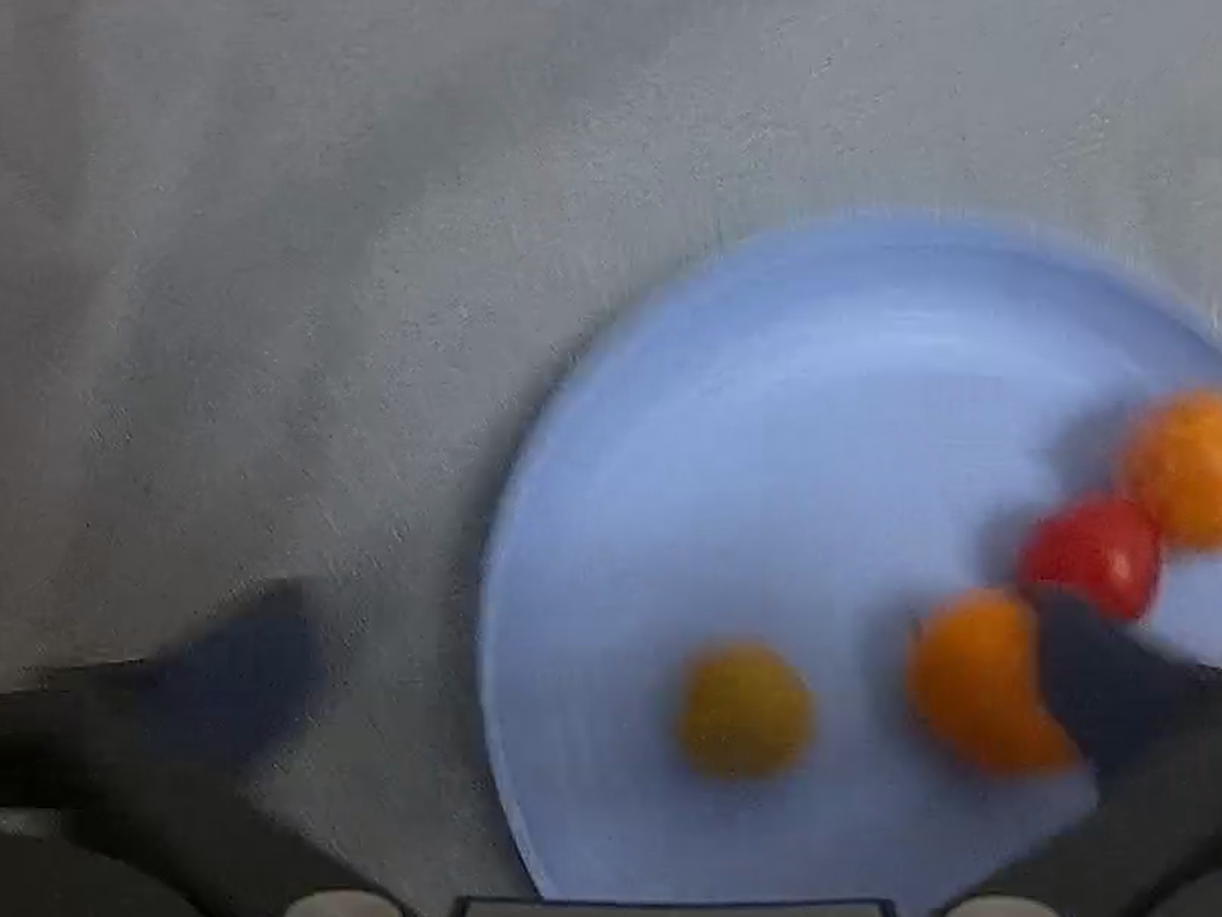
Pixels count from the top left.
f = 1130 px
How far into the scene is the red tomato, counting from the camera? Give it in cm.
21.4 centimeters
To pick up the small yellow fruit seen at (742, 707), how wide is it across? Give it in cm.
2.5 centimeters
